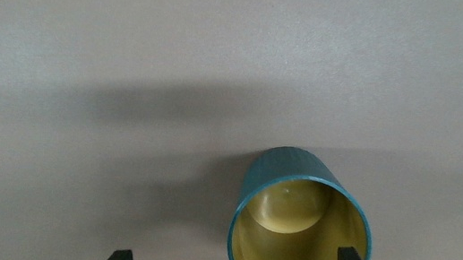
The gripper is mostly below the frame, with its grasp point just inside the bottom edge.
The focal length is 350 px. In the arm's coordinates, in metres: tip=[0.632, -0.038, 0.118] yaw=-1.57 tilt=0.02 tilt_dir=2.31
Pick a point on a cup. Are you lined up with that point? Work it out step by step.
Cup: pixel (298, 229)
Where the gripper would land: (241, 226)
Offset right in the picture ≈ 0.041 m
Offset up in the picture ≈ -0.040 m
Picture right, in the arm's axes = (cos(yaw), sin(yaw)) = (cos(-1.57), sin(-1.57)) = (0.001, -1.000)
Picture up, in the arm's axes = (-sin(yaw), cos(yaw)) = (1.000, 0.001)
Move = offset right × picture right + offset up × picture up = 0.041 × (0.001, -1.000) + (-0.040) × (1.000, 0.001) = (-0.040, -0.041) m
New position = tip + move = (0.632, -0.038) + (-0.040, -0.041) = (0.592, -0.079) m
Length of the move = √((-0.040)² + (-0.041)²) = 0.057 m
Lined up (within 0.02 m)? 0.057 ≥ 0.02, so no
